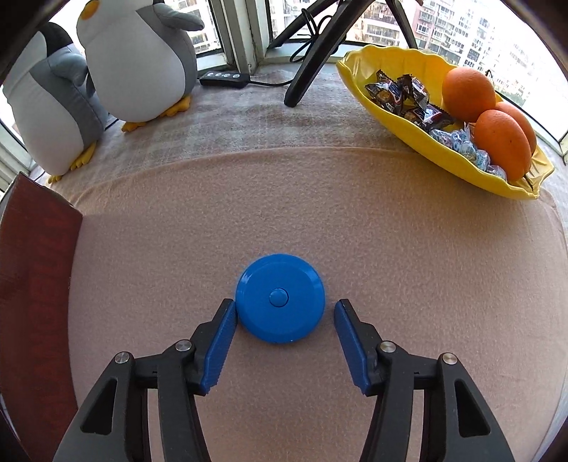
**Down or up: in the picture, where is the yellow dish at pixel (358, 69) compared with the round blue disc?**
up

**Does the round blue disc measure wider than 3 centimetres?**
yes

